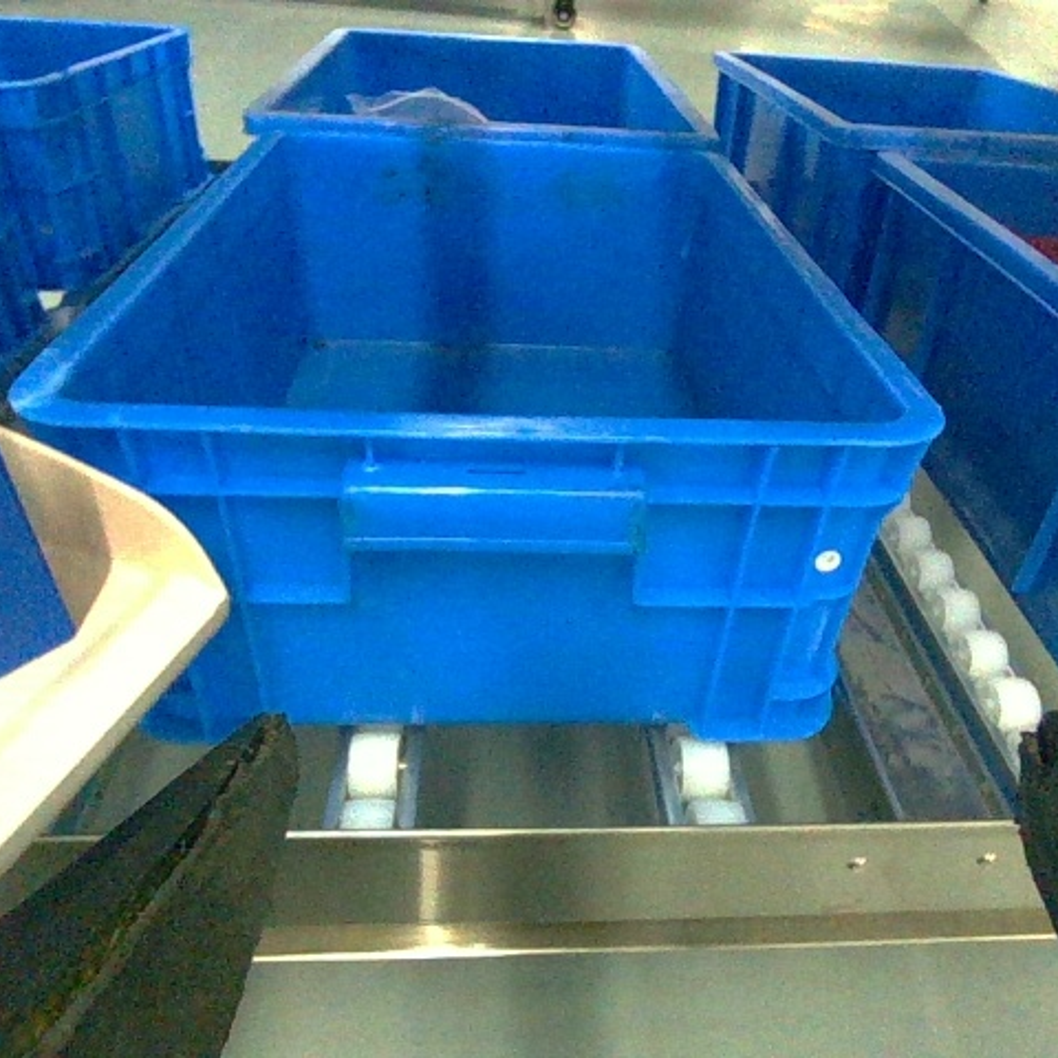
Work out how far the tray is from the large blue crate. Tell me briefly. Taking depth into account, the tray and the large blue crate are 14.6 centimeters apart.
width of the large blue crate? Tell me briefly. The true width of the large blue crate is 29.8 centimeters.
